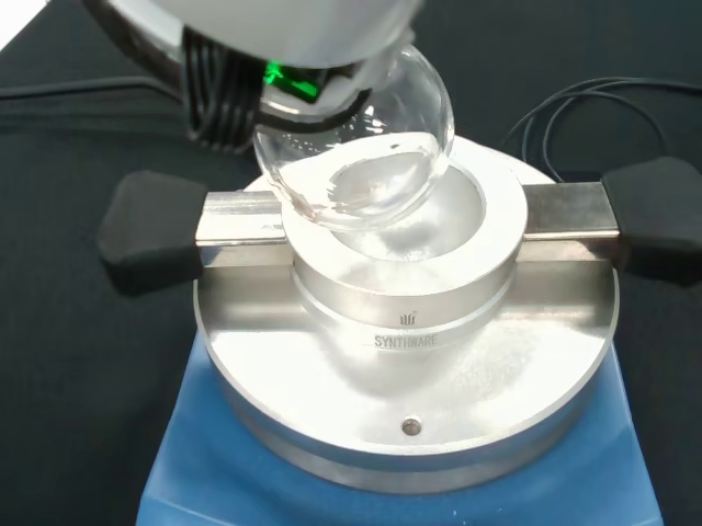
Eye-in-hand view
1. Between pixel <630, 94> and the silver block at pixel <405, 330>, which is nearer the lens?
silver block at pixel <405, 330>
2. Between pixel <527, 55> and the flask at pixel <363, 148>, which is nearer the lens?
flask at pixel <363, 148>
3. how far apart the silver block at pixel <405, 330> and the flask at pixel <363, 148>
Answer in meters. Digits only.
0.062
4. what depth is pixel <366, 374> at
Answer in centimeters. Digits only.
20.2
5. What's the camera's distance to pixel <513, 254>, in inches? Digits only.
8.0
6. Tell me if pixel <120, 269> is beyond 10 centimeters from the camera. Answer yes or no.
yes
